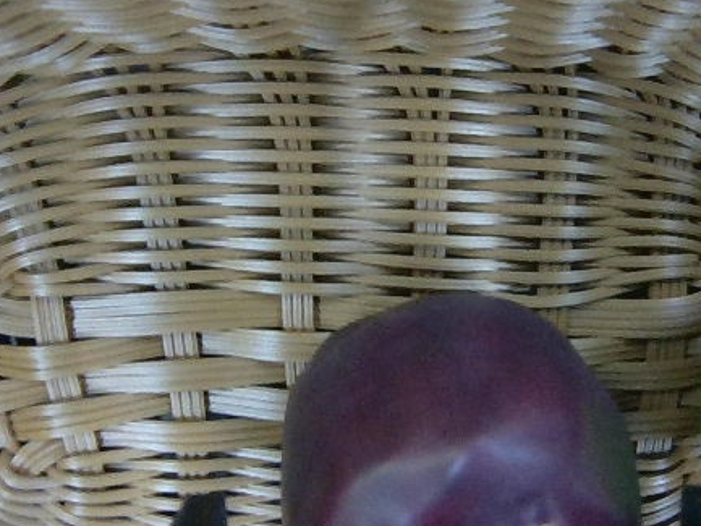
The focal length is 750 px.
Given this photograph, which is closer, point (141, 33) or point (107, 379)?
point (141, 33)

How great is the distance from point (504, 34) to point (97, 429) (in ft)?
0.476

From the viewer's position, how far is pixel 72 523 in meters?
0.208

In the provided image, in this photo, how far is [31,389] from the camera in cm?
20.1

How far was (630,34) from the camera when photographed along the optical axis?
0.570 ft

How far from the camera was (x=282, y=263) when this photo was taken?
0.192 metres

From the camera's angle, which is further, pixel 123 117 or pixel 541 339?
pixel 123 117

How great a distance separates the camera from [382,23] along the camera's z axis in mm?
174

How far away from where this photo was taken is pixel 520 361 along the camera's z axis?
141 mm

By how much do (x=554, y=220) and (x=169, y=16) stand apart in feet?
0.351

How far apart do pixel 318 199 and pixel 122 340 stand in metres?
0.063

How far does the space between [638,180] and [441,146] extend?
0.054 meters

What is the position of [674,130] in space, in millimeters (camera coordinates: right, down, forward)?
(85, -35, 190)

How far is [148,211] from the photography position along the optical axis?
18.9 cm

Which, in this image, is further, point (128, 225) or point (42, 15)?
point (128, 225)

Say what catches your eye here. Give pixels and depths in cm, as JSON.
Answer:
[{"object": "dark purple apple", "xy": [455, 463], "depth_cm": 13.0}]

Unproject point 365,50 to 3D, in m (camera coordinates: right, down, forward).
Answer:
(0.004, -0.052, 0.182)

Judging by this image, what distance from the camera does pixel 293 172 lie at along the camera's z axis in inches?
7.39
